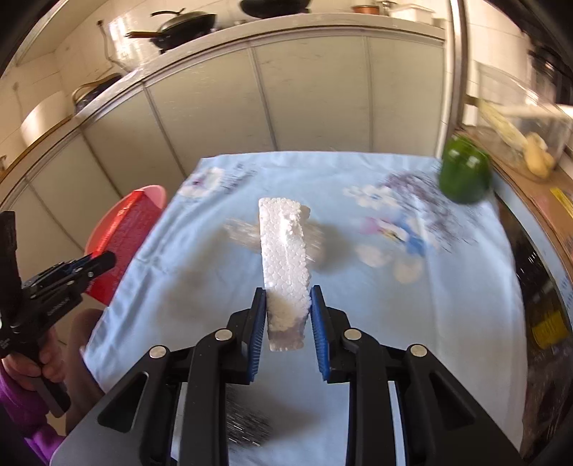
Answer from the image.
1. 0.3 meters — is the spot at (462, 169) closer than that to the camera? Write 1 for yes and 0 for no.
1
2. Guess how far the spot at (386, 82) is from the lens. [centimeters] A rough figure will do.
62 centimeters.
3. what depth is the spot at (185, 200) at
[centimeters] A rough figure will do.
34 centimeters.
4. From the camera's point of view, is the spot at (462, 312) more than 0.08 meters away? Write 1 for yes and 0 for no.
1
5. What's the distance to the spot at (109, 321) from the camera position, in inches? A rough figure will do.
8 inches.
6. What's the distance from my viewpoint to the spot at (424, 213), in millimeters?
236 millimeters.
